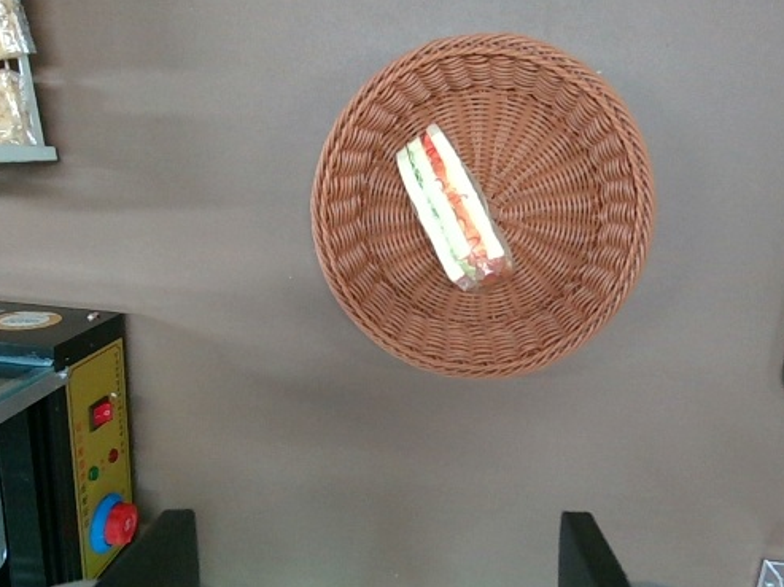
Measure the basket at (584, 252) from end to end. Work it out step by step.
Physical size: about 29.0 cm
Edge pixels: (471, 35), (493, 376)
Size in pixels = sqrt((493 - 471)^2 + (376 - 35)^2) = 342 px
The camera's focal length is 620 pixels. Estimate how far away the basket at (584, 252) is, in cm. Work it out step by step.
Distance from the camera = focal length * physical size / size in pixels = 620 * 29.0 / 342 = 52.6 cm
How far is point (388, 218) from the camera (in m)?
0.579
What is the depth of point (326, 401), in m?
0.644
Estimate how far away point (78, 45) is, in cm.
56.0
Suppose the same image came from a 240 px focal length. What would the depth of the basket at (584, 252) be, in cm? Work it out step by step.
Distance from the camera = focal length * physical size / size in pixels = 240 * 29.0 / 342 = 20.4 cm
